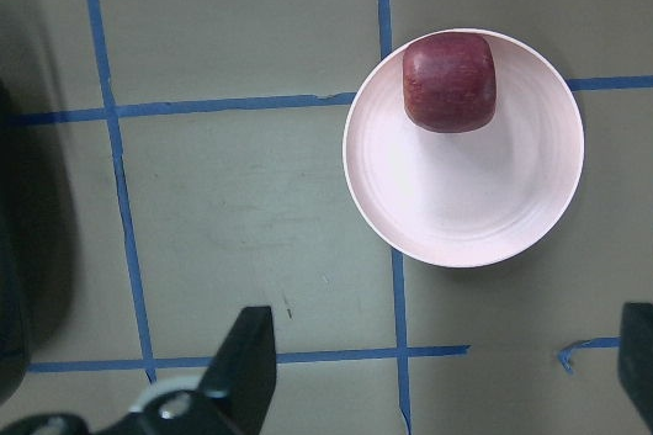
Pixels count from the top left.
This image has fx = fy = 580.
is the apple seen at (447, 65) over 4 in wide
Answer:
no
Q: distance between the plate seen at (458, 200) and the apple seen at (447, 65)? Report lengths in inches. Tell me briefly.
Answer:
About 5.4 in.
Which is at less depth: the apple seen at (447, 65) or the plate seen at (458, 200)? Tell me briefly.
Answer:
The apple is the nearer one.
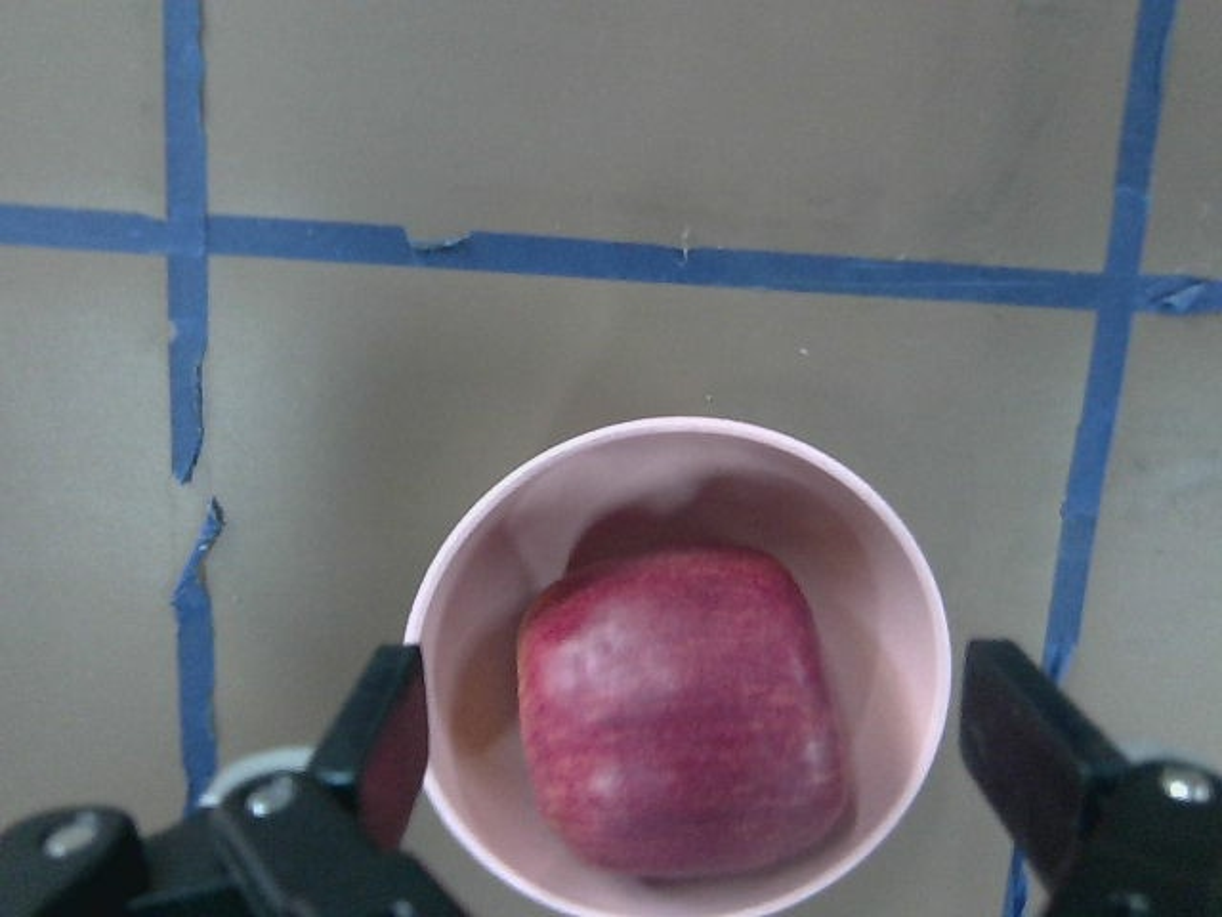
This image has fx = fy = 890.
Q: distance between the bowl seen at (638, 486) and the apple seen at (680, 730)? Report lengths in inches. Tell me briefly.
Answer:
About 2.6 in.
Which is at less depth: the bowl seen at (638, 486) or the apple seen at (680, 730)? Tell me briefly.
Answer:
The apple is the nearer one.
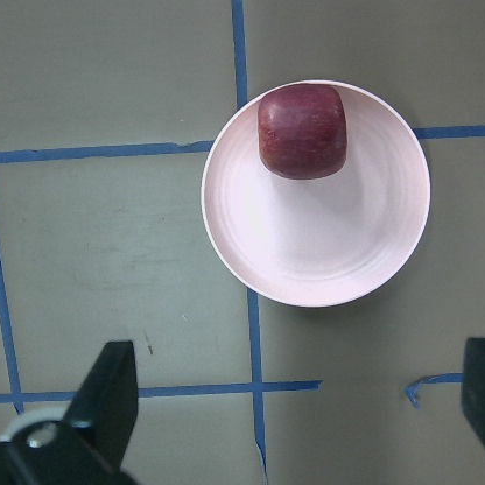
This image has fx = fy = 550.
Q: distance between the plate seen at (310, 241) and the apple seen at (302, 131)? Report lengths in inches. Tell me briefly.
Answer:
About 5.1 in.
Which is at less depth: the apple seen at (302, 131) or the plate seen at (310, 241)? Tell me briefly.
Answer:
The apple is the nearer one.
